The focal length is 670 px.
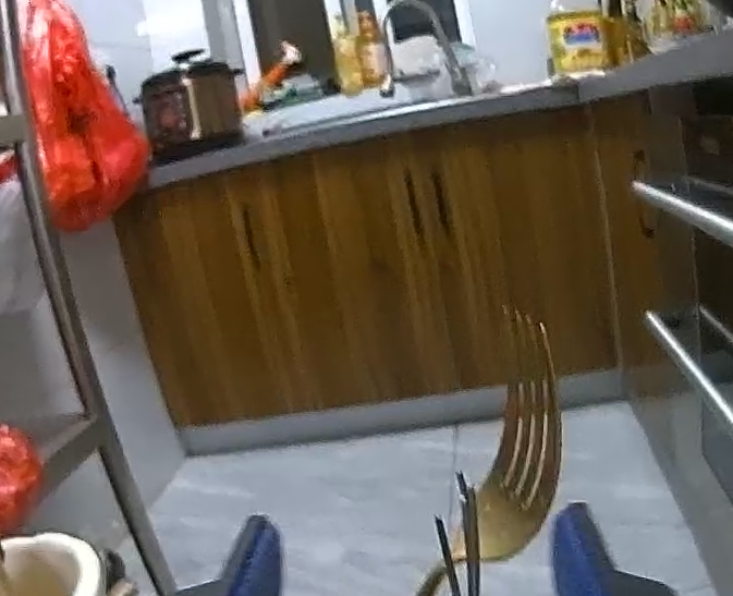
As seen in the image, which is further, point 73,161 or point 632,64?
point 73,161

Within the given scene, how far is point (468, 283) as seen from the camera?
156.2 centimetres

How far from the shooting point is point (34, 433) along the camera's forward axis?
85.8 centimetres

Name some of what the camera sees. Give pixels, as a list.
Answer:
- gold fork [526,449]

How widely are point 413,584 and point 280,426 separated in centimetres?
72.5

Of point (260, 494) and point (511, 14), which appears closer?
point (260, 494)

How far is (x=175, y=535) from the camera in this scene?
1.42 metres

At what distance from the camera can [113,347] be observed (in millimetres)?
1589

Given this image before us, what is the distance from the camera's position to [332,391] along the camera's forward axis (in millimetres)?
1688

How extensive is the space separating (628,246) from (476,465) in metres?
0.59

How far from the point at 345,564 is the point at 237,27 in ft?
5.84

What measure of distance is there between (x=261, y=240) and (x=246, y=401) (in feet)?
1.42

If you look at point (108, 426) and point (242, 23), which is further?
point (242, 23)

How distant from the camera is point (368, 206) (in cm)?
155.1

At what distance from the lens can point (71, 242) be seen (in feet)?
4.84

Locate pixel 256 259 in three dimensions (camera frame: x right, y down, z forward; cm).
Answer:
(-26.8, -9.5, 162.5)

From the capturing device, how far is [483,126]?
1.47 m

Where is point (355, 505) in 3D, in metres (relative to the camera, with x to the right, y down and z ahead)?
(-0.027, 0.444, 1.401)
